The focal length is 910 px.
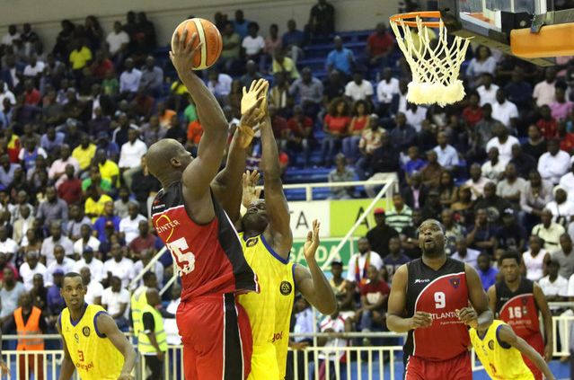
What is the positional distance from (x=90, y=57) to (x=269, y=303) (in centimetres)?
1698

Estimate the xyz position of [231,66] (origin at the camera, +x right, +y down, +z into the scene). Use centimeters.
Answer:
(-122, -271, 1998)

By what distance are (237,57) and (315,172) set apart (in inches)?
175

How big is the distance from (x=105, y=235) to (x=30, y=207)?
216 cm

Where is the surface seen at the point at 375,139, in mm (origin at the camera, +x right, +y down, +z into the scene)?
(1555, -889, 16062)

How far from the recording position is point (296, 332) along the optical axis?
37.5ft

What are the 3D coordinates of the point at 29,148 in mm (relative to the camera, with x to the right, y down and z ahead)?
(-5304, -850, 18703)

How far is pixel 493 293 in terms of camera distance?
9.96 meters

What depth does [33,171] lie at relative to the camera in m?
18.2

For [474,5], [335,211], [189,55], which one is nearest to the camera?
[189,55]

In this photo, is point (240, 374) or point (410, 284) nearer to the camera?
point (240, 374)

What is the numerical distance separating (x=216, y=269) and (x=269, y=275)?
1.04 metres

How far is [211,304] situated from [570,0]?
14558mm

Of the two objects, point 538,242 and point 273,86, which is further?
point 273,86

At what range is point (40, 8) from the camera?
23953 mm

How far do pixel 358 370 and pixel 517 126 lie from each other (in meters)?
6.89

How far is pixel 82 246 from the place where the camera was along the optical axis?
15.7 metres

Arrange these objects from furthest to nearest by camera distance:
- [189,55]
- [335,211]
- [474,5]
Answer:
[335,211] → [474,5] → [189,55]

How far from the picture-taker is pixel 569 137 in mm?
14828

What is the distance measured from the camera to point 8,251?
53.1 ft

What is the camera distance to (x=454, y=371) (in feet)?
24.5

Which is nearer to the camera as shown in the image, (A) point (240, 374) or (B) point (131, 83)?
(A) point (240, 374)

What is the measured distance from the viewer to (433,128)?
51.6ft
